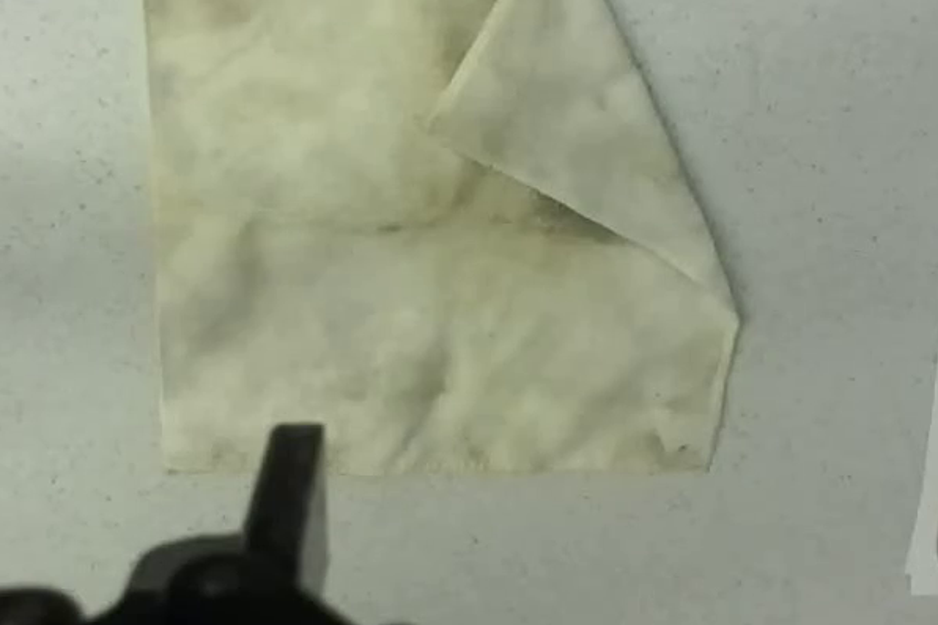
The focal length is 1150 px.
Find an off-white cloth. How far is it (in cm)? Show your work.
Position in the image: (446, 290)
Edges: (152, 181), (682, 175)
Apparent size = sqrt((682 - 152)^2 + (181 - 175)^2) = 530 px
Physical size: about 24.5 cm
Distance = focal length * physical size / apparent size = 1150 * 24.5 / 530 = 53.2 cm
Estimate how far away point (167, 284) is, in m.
0.548
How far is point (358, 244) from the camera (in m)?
0.543
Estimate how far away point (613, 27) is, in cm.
50.6
